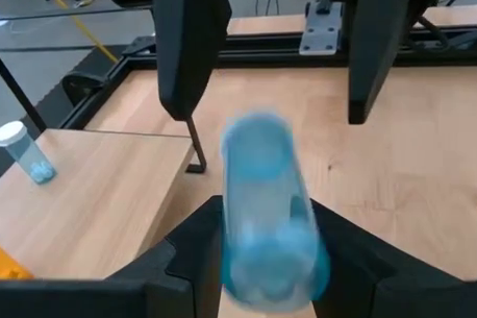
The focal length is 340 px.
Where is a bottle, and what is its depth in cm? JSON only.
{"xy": [11, 137], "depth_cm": 29.3}
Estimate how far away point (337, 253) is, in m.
0.07
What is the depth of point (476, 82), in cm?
39.1
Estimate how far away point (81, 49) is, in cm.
272.5
